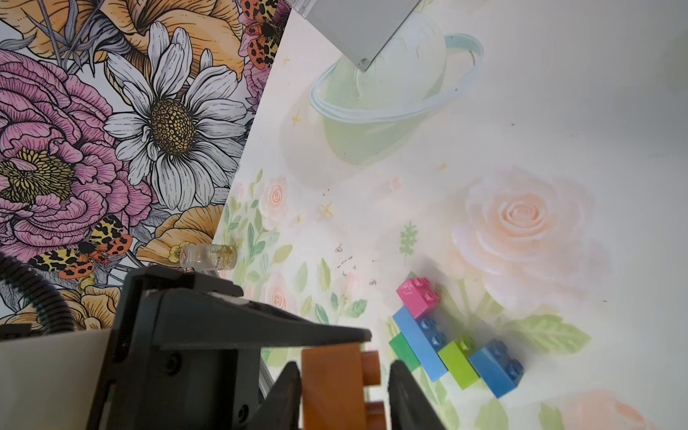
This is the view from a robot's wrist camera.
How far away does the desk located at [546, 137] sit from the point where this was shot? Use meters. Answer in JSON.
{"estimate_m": 0.242}
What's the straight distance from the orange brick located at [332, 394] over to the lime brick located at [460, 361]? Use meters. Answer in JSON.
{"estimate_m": 0.188}
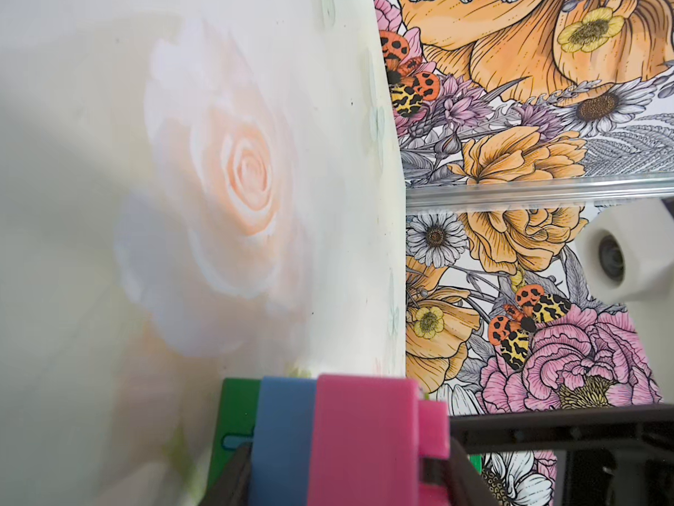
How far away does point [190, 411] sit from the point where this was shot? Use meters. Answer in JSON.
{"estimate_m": 0.083}
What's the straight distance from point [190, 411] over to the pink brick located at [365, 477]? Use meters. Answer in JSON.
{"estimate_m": 0.040}
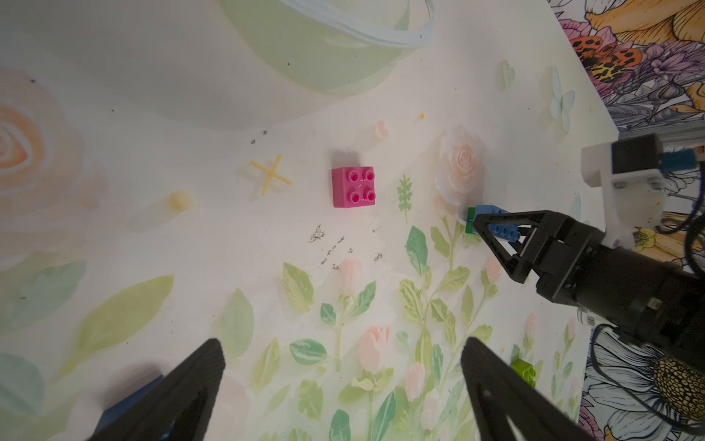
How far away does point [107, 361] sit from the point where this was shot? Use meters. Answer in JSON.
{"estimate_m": 0.145}
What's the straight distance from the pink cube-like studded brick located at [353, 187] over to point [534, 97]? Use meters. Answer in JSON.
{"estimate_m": 0.397}
